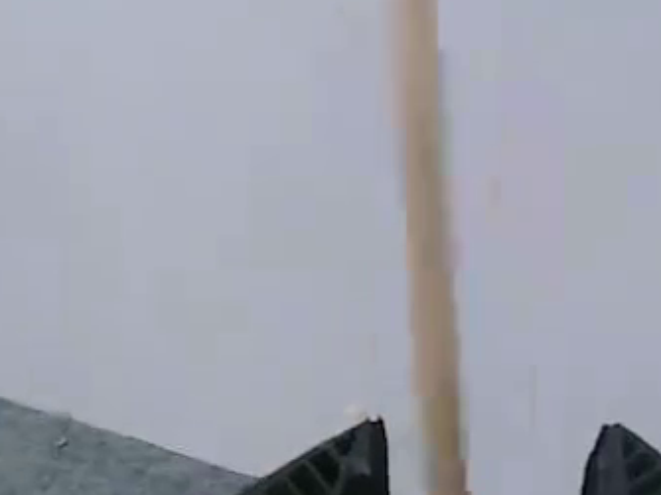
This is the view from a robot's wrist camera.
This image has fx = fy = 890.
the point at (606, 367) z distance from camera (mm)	392
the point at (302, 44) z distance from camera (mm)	434
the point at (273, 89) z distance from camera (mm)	452
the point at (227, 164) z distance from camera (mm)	483
